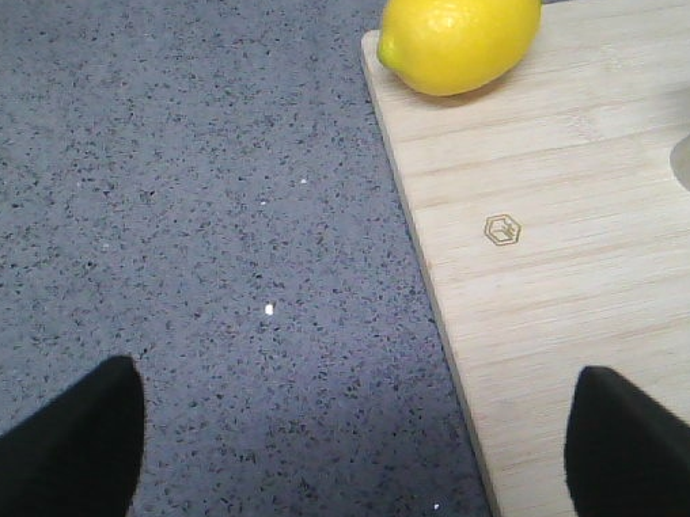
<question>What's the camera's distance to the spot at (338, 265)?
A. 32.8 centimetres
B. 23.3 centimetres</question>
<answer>A</answer>
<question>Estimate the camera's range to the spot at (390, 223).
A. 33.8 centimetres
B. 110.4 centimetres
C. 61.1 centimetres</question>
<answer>A</answer>
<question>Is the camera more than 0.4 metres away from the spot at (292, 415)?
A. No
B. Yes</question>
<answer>A</answer>
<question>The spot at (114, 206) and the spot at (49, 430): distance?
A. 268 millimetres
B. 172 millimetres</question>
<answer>A</answer>
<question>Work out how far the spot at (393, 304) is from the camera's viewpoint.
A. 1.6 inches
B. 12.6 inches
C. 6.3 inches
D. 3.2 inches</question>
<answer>B</answer>
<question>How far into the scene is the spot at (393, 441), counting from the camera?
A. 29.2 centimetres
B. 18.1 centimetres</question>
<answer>A</answer>
